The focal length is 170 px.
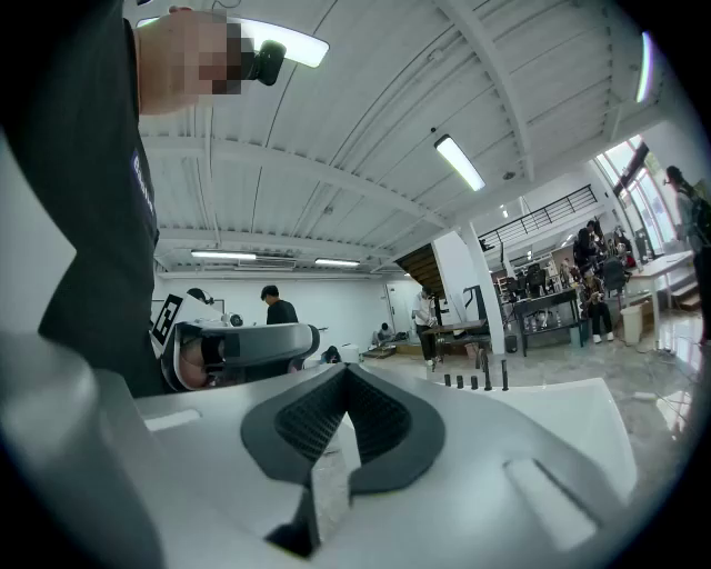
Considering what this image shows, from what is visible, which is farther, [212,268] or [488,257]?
[488,257]

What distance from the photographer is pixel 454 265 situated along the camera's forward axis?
3.859 metres

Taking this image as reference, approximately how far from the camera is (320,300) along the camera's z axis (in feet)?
15.696

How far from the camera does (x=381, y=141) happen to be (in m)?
1.519

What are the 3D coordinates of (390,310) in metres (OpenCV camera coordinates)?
(1.365, 1.078, 5.741)

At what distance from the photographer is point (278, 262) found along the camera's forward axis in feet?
12.465

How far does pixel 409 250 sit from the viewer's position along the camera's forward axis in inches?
168.18

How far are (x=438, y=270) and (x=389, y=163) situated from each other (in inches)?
153.26

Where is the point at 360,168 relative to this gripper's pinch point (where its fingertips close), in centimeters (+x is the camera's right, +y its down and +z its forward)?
(11.8, -146.1, 176.9)

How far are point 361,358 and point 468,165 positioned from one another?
4.820m

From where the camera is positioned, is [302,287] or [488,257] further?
[488,257]

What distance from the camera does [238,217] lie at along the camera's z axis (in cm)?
227.3

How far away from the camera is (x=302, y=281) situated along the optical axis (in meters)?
4.675

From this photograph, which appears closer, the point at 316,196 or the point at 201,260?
the point at 316,196

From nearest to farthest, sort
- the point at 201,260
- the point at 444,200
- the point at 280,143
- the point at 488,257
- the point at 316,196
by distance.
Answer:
the point at 280,143 → the point at 316,196 → the point at 444,200 → the point at 201,260 → the point at 488,257

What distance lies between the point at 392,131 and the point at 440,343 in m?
3.966

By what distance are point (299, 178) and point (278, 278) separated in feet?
10.107

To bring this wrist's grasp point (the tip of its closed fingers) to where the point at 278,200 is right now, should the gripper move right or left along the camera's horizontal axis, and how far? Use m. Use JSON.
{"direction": "left", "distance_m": 1.050}

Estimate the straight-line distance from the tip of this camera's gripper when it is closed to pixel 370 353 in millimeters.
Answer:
5024

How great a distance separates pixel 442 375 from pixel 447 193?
3130 mm

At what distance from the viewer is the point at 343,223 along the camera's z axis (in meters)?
3.090

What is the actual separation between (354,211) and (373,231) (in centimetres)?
92.6

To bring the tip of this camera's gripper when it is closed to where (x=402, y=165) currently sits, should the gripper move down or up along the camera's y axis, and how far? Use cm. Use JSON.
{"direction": "up", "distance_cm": 155.2}

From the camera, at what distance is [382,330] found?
5099mm

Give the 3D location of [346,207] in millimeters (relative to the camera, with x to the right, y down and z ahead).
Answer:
(-93, -1198, 2616)

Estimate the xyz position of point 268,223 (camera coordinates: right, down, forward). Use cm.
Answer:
(-144.1, -97.1, 263.6)

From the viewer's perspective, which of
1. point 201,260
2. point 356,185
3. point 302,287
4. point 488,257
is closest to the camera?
point 356,185
